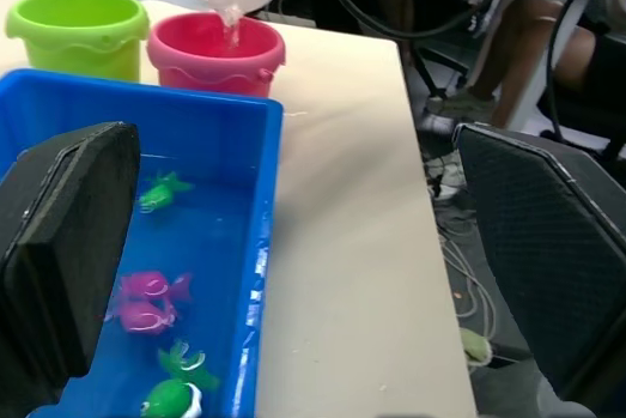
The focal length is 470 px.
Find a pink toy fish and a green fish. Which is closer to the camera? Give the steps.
Pink toy fish: at (150, 284), depth: about 23.6 cm
Green fish: at (165, 186), depth: about 31.8 cm
Comparison: 23.6 < 31.8
Closer to the camera: pink toy fish
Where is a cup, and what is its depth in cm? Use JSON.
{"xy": [89, 48], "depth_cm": 35.4}
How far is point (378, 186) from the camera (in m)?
0.37
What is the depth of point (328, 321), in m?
0.25
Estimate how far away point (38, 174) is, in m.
0.07
